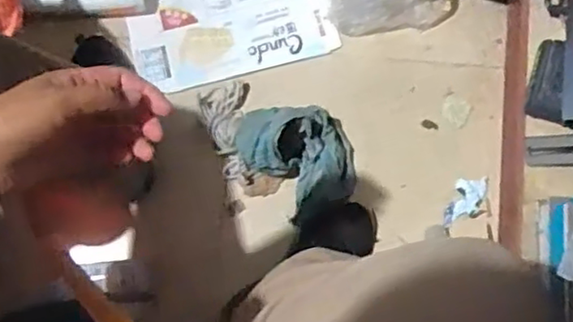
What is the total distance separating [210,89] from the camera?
100.1cm

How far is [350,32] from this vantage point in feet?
3.317

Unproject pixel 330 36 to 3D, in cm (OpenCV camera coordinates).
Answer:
(7.1, -19.9, 101.3)

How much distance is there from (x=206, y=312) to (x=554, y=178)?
1.770 ft

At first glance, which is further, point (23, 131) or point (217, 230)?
point (217, 230)

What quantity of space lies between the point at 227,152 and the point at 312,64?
19.6cm

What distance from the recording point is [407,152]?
0.980m

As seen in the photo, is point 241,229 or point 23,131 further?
point 241,229

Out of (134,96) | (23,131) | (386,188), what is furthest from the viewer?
(386,188)

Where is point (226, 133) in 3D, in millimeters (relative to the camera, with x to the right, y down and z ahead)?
(-92, -42, 967)

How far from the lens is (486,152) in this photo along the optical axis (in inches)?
38.03

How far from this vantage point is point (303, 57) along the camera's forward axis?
1012 mm

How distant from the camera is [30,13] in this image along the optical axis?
3.324ft

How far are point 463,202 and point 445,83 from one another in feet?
0.626

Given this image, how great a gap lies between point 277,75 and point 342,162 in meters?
0.185

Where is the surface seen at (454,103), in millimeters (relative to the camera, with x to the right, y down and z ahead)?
(261, -90, 992)

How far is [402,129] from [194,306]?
1.376ft

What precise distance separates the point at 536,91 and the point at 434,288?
462 mm

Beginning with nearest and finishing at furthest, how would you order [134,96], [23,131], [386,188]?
[23,131] < [134,96] < [386,188]

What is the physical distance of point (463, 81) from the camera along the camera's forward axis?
39.27 inches

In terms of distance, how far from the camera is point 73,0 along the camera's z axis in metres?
1.010

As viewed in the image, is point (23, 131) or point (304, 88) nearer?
point (23, 131)

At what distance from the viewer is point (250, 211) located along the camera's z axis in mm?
973
